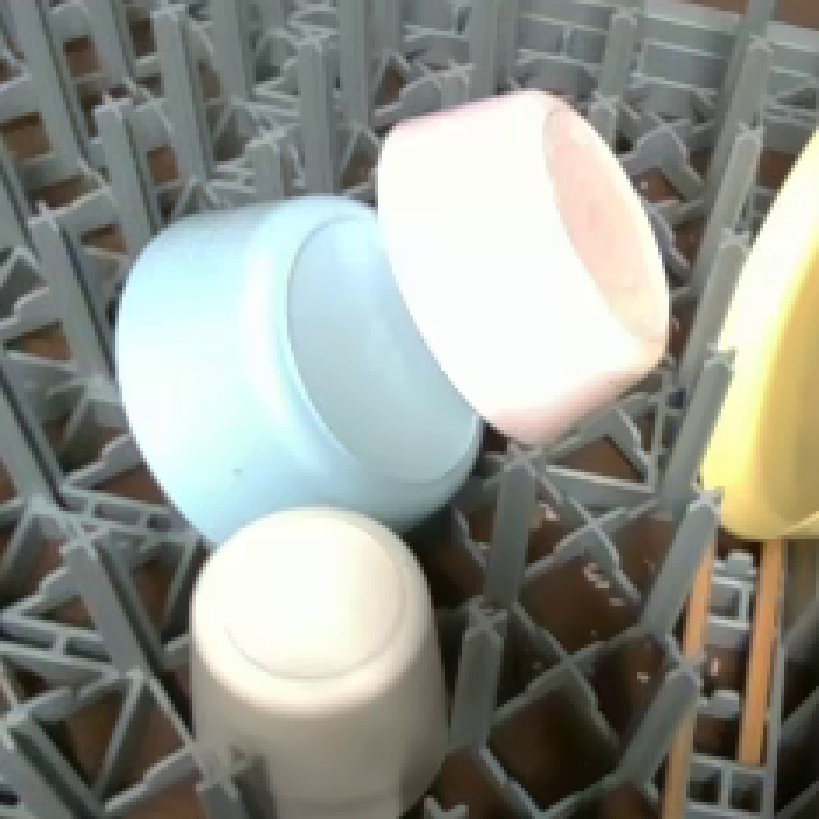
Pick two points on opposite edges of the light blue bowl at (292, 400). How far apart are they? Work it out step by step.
Actual size ≈ 8.5 cm
Opposite edges: (143, 450), (409, 315)
Apparent size = √((409 − 143)² + (450 − 315)²) = 298 px
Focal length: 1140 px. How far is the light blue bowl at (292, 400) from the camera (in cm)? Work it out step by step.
Distance = focal length × actual size / apparent size = 1140 × 8.5 / 298 = 32.5 cm
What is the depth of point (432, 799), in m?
0.350
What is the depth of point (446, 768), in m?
0.367
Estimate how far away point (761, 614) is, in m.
0.390
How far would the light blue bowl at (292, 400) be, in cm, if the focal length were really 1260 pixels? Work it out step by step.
Distance = focal length × actual size / apparent size = 1260 × 8.5 / 298 = 35.9 cm
